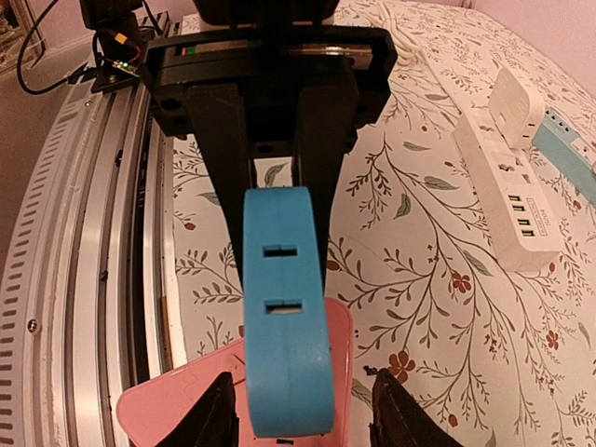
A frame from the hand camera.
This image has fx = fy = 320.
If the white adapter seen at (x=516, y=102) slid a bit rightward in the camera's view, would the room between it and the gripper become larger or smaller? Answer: larger
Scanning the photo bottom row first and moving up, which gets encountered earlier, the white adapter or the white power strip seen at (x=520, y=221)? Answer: the white power strip
